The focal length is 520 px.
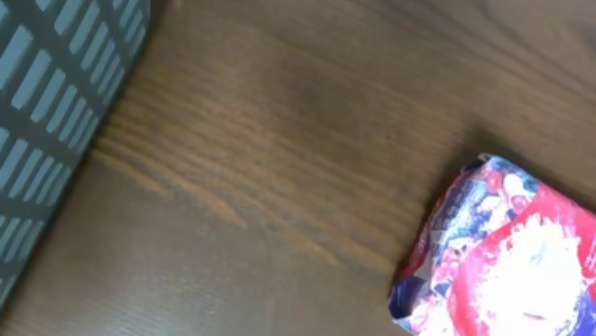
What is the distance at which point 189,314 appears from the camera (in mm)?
361

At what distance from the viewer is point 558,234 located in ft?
1.097

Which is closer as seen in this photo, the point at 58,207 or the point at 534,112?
the point at 58,207

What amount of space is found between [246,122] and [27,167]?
161mm

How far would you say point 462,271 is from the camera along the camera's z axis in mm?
324

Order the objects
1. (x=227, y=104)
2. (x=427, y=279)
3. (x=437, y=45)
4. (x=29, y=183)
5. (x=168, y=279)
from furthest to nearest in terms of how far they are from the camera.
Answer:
1. (x=437, y=45)
2. (x=227, y=104)
3. (x=168, y=279)
4. (x=427, y=279)
5. (x=29, y=183)

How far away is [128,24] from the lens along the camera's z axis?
33.6 cm

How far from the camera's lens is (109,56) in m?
0.328

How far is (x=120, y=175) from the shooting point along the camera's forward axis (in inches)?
14.76

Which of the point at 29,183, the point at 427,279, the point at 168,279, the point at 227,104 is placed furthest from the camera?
the point at 227,104

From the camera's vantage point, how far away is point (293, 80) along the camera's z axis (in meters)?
0.402

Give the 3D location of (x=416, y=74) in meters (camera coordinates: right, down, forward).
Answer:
(0.093, -0.073, 0.413)

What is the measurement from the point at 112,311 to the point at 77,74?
16.7cm

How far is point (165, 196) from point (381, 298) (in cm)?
17.4

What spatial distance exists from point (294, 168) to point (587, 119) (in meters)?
0.240

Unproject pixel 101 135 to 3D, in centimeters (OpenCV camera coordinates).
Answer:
(-14.5, -2.4, 37.9)

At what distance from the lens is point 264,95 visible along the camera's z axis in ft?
1.305

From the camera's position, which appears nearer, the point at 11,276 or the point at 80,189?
the point at 11,276

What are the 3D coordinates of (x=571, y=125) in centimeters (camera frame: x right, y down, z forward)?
(21.8, -3.4, 41.8)

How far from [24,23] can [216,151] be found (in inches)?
7.37

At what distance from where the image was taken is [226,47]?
1.319 feet

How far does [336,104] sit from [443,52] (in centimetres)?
9.8
